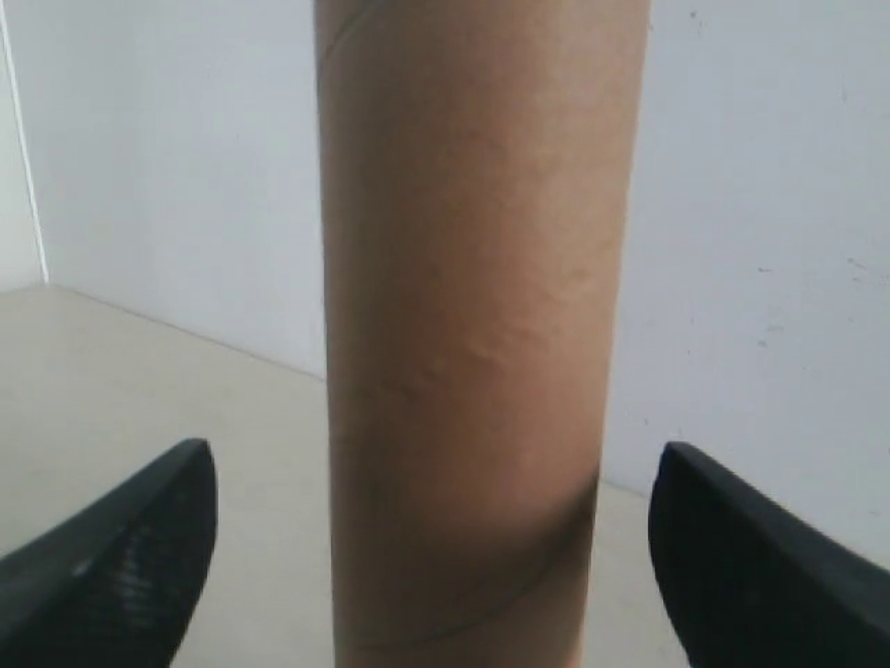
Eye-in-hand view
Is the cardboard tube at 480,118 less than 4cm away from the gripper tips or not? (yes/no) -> No
